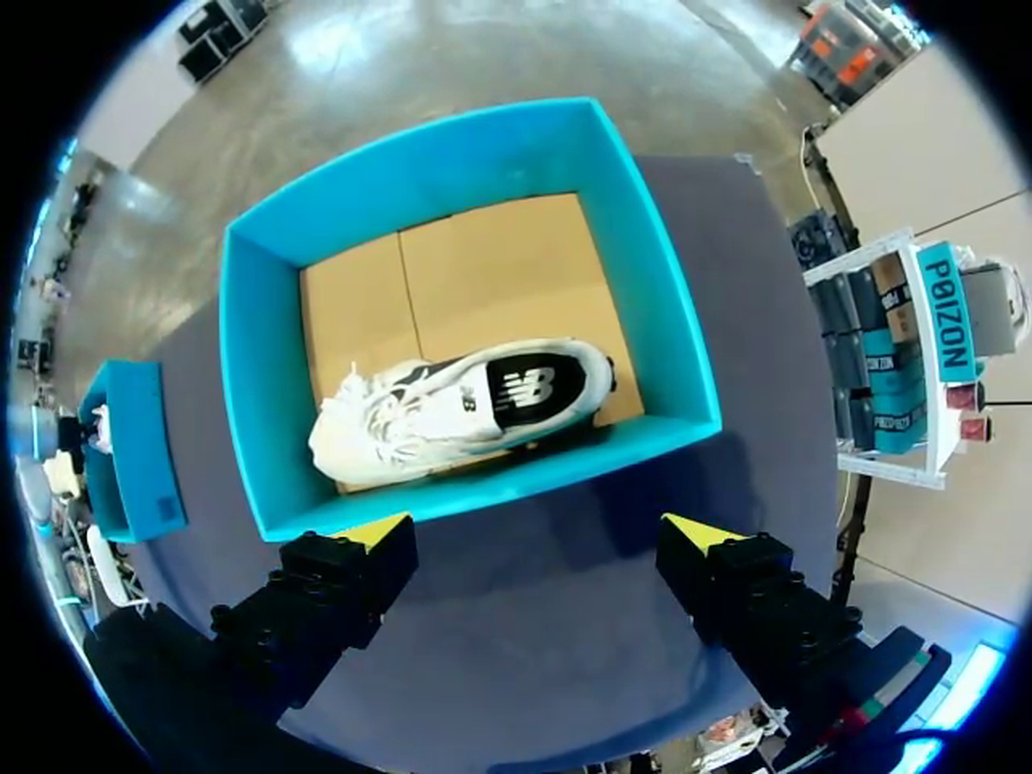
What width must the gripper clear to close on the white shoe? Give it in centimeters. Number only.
7.8
